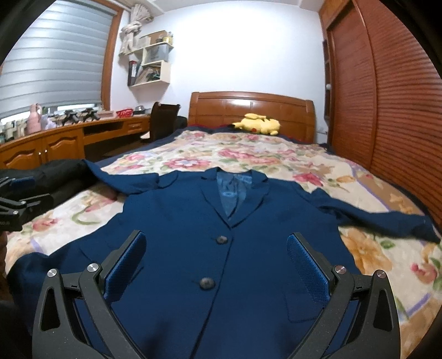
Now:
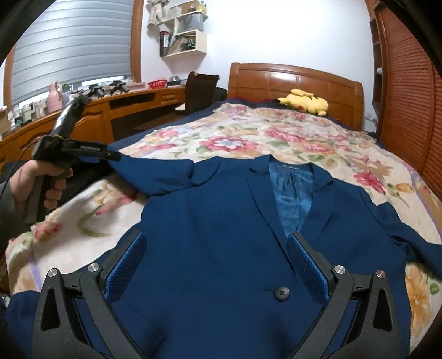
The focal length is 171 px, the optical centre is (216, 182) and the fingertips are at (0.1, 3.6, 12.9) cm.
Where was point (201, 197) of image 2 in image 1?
[166, 194]
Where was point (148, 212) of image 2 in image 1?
[128, 205]
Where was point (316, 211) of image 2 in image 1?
[250, 198]
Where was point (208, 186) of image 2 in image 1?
[171, 188]
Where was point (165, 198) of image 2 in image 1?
[140, 196]
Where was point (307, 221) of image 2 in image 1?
[243, 204]
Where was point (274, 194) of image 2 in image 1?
[218, 191]
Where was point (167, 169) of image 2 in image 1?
[139, 178]
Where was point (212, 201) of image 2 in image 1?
[173, 195]
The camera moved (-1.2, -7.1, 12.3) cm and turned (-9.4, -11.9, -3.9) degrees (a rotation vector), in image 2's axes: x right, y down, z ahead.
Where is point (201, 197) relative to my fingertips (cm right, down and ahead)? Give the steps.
Same point in image 1: (166, 194)
Lens distortion: small
Without the rotation = (166, 194) rotated by (9.4, 11.9, 3.9) degrees = (203, 164)
Shift in y = 164 - 197 = -33 px
Pixels from centre = 164 - 182 = -18 px
Depth = (focal length × move down - pixels from centre × move ahead) / shift = (171 × (-7.1) - (-18) × 12.3) / (-33) = (-1214.1 - (-221.4)) / (-33) = -992.7 / (-33) = 30.1 cm
Right of the camera = (x - centre x) × depth / focal length = (201 - 216) × 30.1 / 171 = -2.6 cm
Down from the camera = (y - centre y) × depth / focal length = (197 - 182) × 30.1 / 171 = 2.6 cm
From the fingertips = (right, down, depth) - fingertips = (-2.6, 2.6, 30.1) - (0.1, 3.6, 12.9) = (-2.7, -1.0, 17.2) cm
Would closing now pinch that exact spot? no
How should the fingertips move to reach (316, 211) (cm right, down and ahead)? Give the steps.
Same point in image 1: (250, 198)
Lens distortion: too large to triangulate
Depth by eye ≈ 26.7 cm
Right of the camera ≈ 18.1 cm
Down from the camera ≈ 5.2 cm
From the fingertips = (right, down, depth) - fingertips = (18.1, 5.2, 26.7) - (0.1, 3.6, 12.9) = (18.0, 1.6, 13.8) cm
Would closing now pinch that exact spot? no
